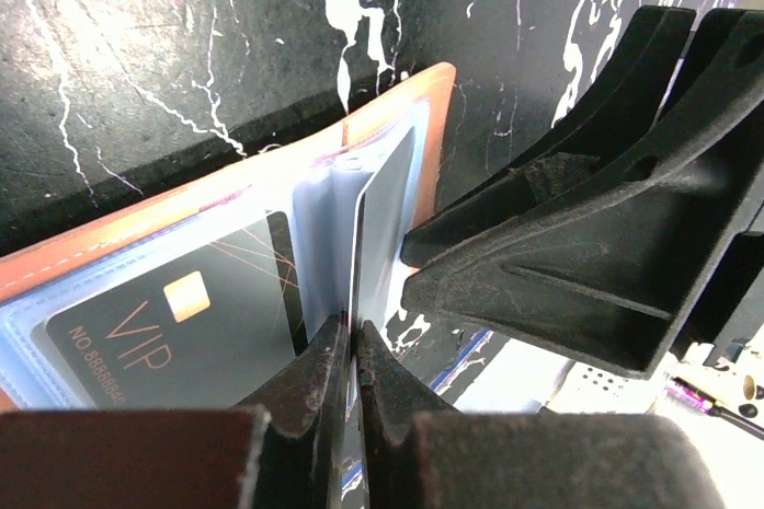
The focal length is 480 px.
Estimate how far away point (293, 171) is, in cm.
12.5
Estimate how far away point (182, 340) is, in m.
0.123
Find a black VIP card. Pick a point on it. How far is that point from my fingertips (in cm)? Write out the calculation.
Where the fingertips would meet: pixel (349, 323), depth ≈ 14.9 cm
Black VIP card: pixel (180, 338), depth ≈ 12.2 cm
Forward = object depth - fingertip depth = 12.2 - 14.9 = -2.7 cm
Right of the fingertips ≈ -4.3 cm
Down from the fingertips ≈ 0.1 cm
Total distance = √(forward² + right² + down²) = √((-2.7)² + (-4.3)² + 0.1²) = 5.1 cm
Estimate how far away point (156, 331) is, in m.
0.115
